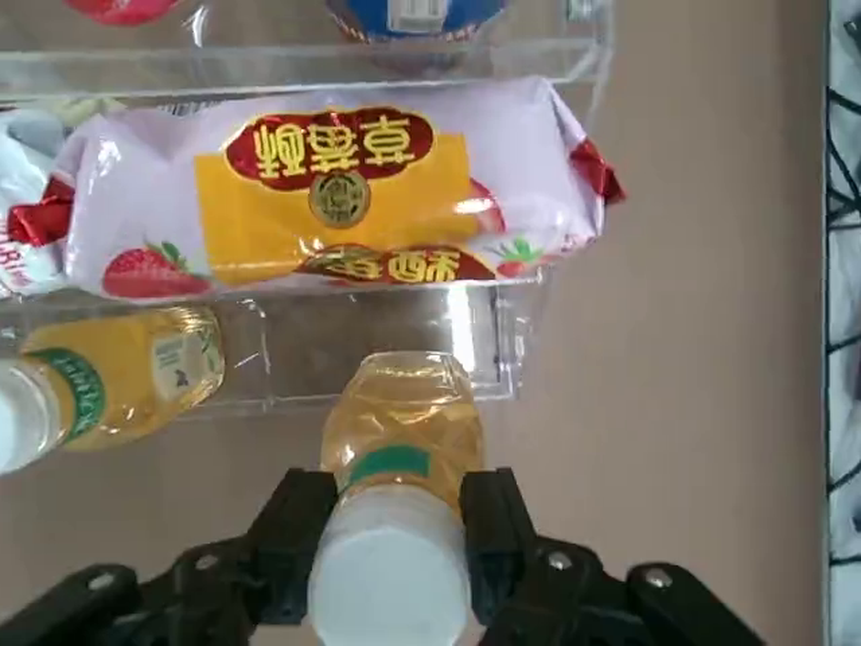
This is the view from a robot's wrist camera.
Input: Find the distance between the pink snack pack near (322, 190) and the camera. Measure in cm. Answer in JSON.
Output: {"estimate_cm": 15.6}
